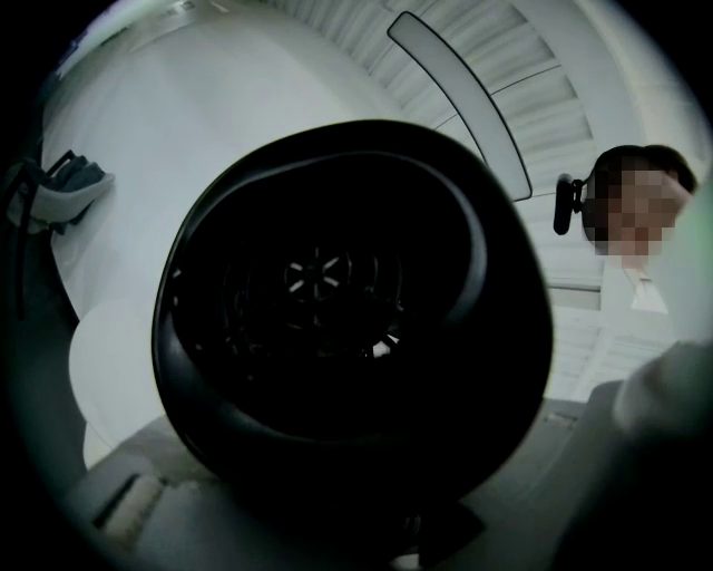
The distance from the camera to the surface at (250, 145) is 22.4 inches.
